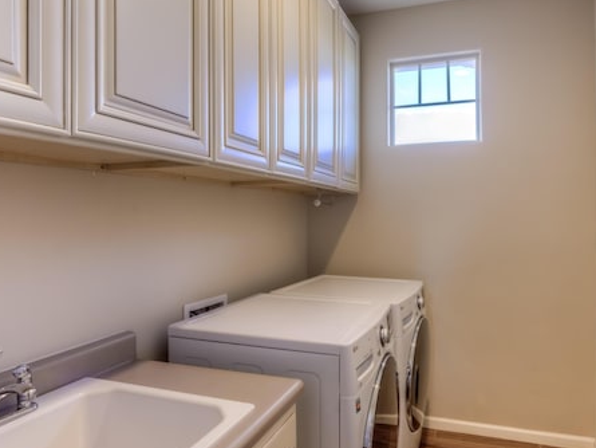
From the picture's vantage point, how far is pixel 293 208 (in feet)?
8.88

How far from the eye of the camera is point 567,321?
7.55 ft

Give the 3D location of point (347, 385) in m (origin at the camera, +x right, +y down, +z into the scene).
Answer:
(0.15, 0.48, 1.27)

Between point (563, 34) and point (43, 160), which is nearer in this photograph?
point (43, 160)

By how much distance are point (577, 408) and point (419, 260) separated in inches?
46.2

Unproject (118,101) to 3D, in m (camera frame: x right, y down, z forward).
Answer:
(-0.37, -0.25, 0.91)

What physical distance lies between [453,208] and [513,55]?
0.94 meters

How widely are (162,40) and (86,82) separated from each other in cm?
26

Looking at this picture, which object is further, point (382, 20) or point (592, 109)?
point (382, 20)

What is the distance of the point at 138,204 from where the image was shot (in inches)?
58.6

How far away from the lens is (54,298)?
120cm

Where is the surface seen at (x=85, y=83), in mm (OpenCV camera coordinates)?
(-399, -264, 829)

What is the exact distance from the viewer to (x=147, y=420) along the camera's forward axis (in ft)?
3.47

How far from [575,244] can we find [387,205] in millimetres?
1071

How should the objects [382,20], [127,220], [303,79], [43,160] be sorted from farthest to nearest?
[382,20] > [303,79] > [127,220] > [43,160]

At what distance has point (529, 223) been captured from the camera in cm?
237

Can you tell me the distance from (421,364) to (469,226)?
2.79 feet

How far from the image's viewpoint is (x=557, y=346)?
7.62 feet

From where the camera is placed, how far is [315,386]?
51.0 inches

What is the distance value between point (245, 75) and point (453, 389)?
2.18 metres

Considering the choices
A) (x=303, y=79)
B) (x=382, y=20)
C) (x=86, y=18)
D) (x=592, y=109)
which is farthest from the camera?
(x=382, y=20)

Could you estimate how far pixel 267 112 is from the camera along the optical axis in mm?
1500

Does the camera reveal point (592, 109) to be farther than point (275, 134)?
Yes
